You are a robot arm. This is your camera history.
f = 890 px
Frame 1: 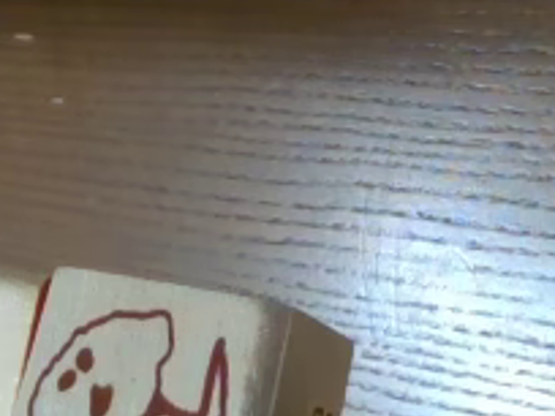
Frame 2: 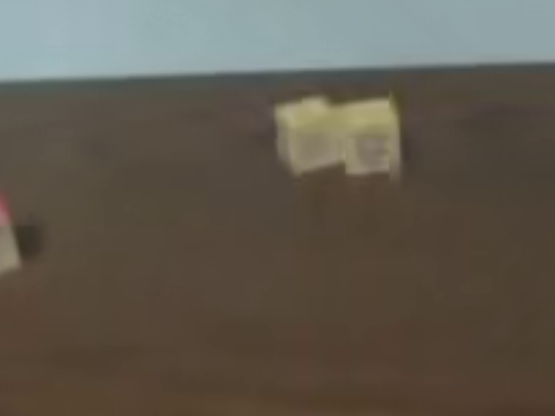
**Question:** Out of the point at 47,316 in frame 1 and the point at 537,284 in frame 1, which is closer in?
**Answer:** point at 47,316 in frame 1

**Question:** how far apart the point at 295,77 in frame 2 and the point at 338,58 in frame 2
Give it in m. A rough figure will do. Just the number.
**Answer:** 0.03

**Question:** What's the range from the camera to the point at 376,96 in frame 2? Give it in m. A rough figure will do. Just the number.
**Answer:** 0.57

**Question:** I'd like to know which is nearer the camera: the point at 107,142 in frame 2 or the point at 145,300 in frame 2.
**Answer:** point at 145,300 in frame 2

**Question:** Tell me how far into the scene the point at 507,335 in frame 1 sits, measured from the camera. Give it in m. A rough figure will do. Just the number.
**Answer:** 0.19

